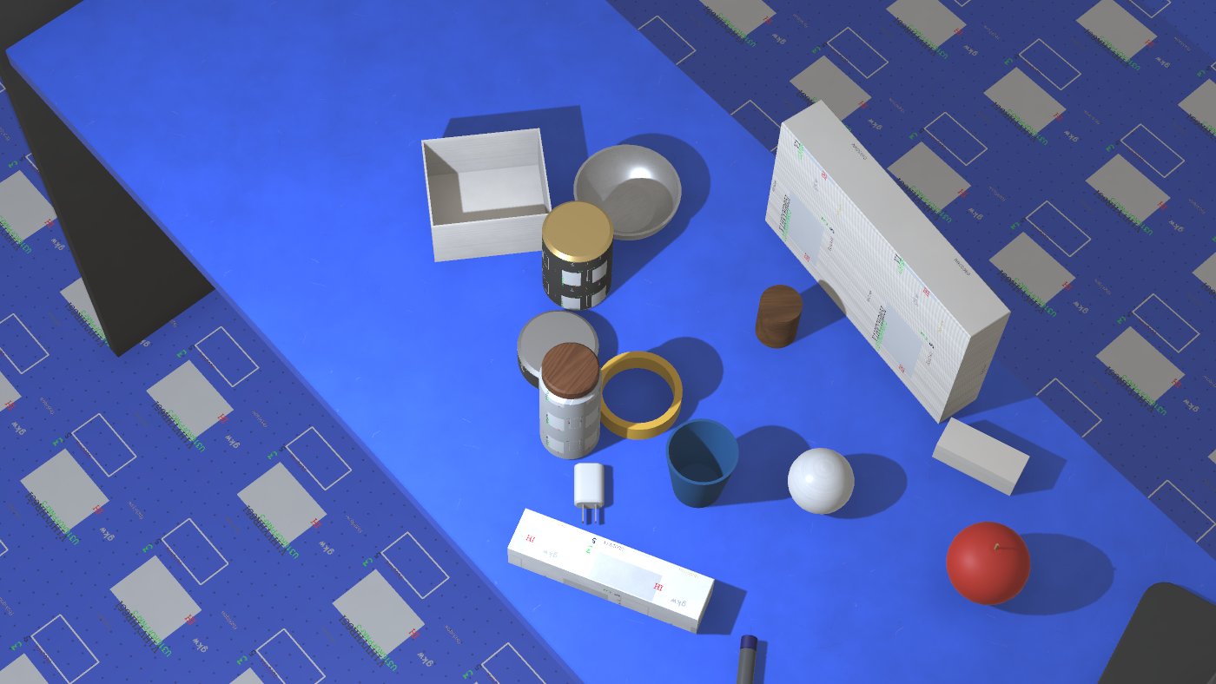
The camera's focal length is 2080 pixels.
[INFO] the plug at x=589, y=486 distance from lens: 210 cm
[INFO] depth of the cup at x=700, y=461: 213 cm
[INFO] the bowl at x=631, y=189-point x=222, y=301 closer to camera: the bowl at x=631, y=189
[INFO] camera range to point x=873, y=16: 333 cm
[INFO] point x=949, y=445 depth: 212 cm
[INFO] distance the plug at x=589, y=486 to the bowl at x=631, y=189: 37 cm
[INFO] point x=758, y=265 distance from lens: 225 cm
